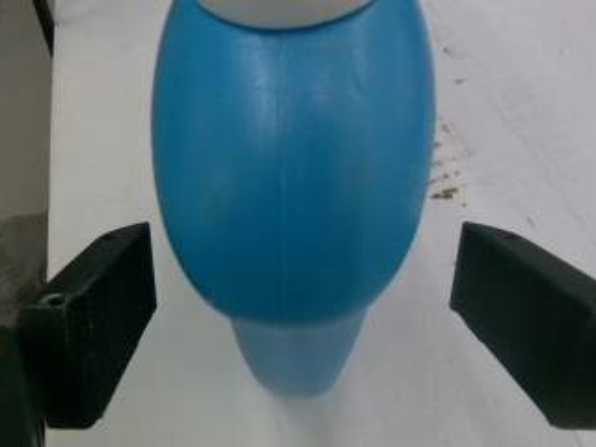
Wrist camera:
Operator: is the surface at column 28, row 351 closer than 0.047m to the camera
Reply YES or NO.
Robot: NO
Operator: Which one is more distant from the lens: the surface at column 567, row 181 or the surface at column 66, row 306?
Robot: surface at column 567, row 181
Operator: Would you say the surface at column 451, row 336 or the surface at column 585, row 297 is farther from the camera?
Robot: surface at column 451, row 336
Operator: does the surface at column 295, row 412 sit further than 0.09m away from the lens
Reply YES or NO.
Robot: YES
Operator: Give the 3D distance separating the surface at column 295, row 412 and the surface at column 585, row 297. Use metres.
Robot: 0.150
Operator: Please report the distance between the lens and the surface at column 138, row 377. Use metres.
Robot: 0.198
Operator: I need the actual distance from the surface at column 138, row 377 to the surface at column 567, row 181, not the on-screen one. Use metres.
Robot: 0.262
